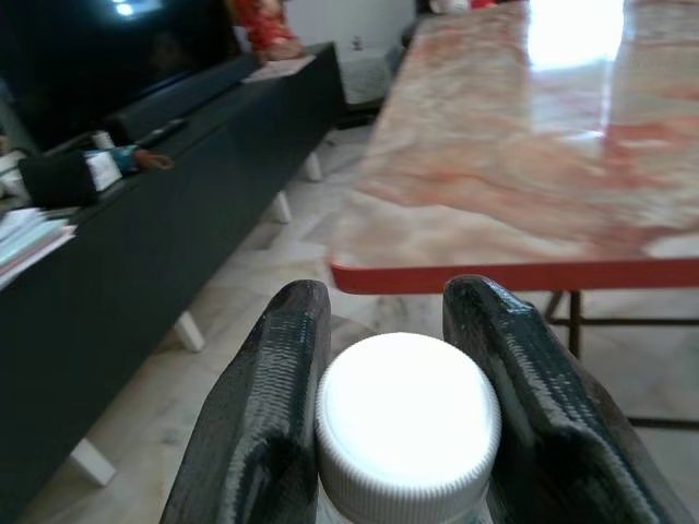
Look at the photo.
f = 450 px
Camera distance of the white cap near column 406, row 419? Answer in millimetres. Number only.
63

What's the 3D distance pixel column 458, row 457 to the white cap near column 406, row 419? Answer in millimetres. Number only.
8

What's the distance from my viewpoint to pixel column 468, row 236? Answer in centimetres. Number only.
24.3

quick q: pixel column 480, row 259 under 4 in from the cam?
no

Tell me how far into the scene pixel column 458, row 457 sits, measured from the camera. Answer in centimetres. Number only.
5.9

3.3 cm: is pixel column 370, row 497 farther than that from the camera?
yes

